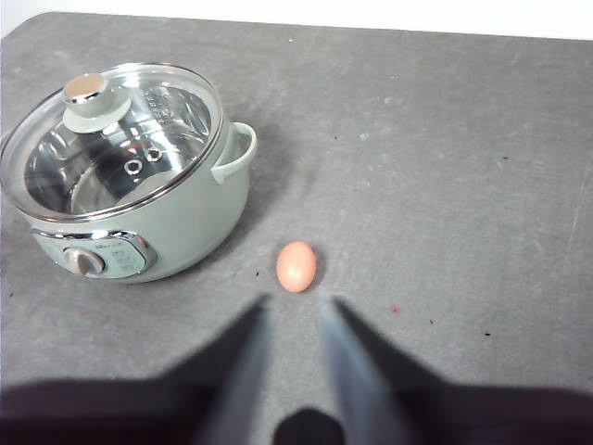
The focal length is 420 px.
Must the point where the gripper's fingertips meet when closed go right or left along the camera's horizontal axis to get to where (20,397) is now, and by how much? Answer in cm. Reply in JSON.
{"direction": "left", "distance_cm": 3.6}

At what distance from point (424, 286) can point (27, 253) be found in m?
0.48

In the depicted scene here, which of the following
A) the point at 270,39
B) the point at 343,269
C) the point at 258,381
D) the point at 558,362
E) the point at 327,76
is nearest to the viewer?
the point at 258,381

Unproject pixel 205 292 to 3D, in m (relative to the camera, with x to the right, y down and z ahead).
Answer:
(-0.110, 0.080, 0.468)

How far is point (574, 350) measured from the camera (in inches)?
15.13

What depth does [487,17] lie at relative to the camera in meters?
0.66

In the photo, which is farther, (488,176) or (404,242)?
(488,176)

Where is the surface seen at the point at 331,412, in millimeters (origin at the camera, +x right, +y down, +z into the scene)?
(25, 173, 380)

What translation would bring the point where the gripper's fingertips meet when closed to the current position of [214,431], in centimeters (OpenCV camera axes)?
(-1.6, 1.1, -6.0)

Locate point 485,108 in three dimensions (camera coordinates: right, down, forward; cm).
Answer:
(25.4, -15.8, 58.7)

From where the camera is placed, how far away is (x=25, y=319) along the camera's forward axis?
0.47 metres

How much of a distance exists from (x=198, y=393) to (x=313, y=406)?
352mm

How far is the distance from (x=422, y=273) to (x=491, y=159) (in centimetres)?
19.0

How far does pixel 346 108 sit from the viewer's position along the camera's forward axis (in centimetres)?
62.1

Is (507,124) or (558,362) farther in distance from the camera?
(507,124)

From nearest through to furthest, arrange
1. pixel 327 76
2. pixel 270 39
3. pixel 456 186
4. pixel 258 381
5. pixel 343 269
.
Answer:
pixel 258 381 < pixel 343 269 < pixel 456 186 < pixel 327 76 < pixel 270 39

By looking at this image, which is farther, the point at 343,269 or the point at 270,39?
the point at 270,39

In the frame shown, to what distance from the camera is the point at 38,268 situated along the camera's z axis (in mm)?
514

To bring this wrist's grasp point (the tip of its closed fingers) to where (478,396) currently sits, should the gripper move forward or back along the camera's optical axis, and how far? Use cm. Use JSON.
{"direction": "back", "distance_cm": 7.7}

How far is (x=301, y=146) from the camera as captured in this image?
0.59 meters

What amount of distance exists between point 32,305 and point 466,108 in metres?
0.61

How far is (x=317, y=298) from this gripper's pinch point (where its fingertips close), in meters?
0.32

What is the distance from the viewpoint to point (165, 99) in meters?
0.49

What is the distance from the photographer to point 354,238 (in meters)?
0.49

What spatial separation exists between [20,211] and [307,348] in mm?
304

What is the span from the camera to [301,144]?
59.0cm

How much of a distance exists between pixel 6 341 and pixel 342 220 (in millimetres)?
398
